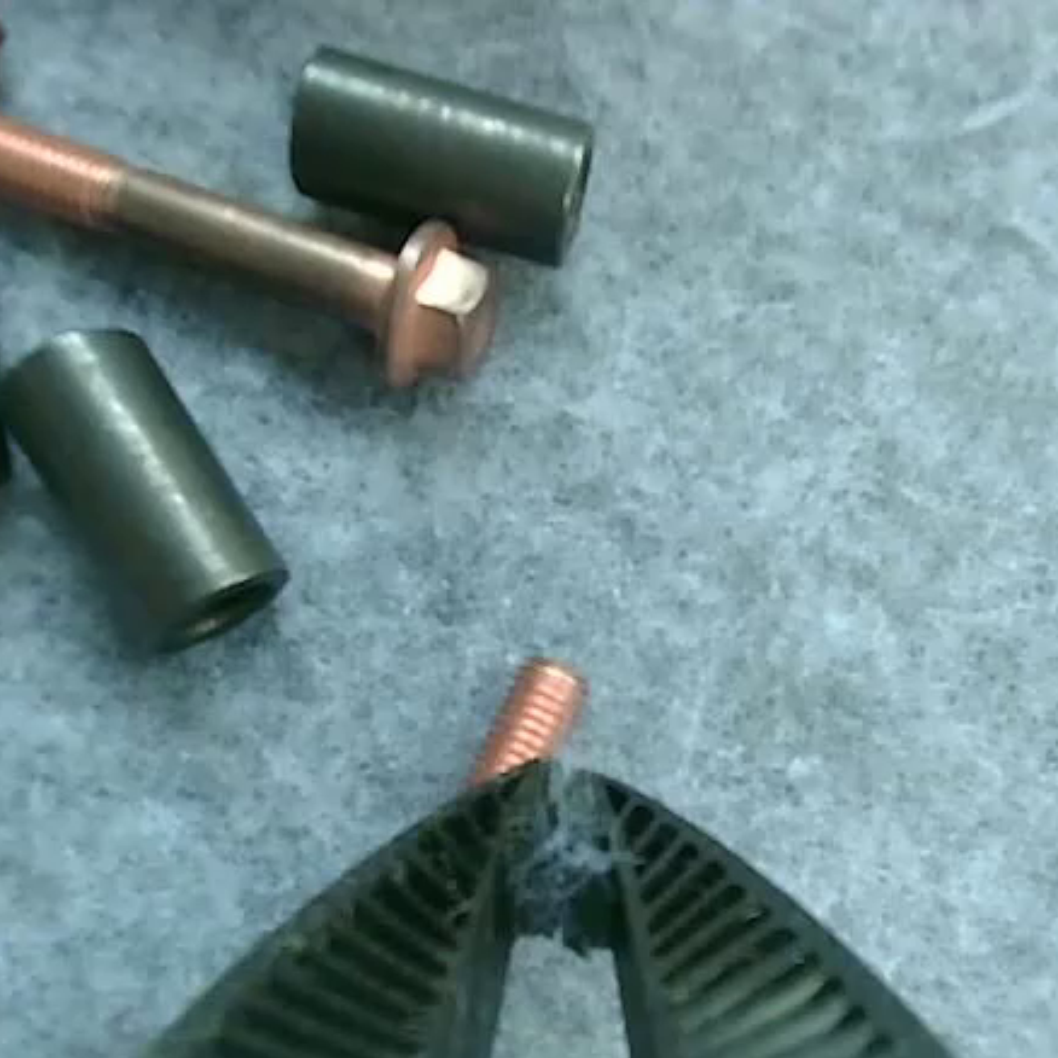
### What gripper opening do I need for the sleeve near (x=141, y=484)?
For the sleeve near (x=141, y=484), the width is 17 millimeters.

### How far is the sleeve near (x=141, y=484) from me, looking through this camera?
The z-distance from the camera to the sleeve near (x=141, y=484) is 119 millimeters.

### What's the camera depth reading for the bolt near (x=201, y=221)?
In camera coordinates, the bolt near (x=201, y=221) has a depth of 129 millimeters.

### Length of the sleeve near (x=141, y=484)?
The maximum extent of the sleeve near (x=141, y=484) is roughly 37 millimeters.

